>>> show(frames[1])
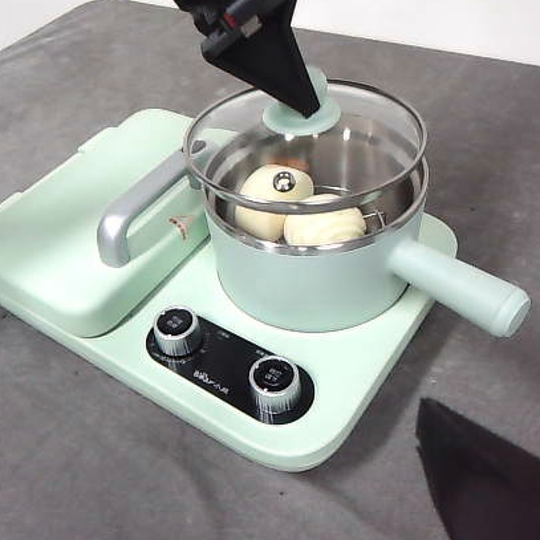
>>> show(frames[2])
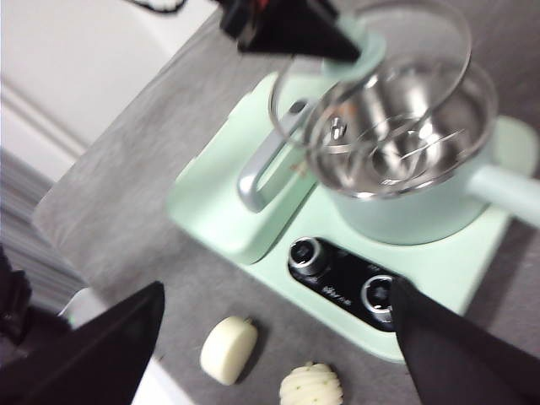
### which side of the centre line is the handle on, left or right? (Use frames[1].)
right

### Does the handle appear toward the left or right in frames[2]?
right

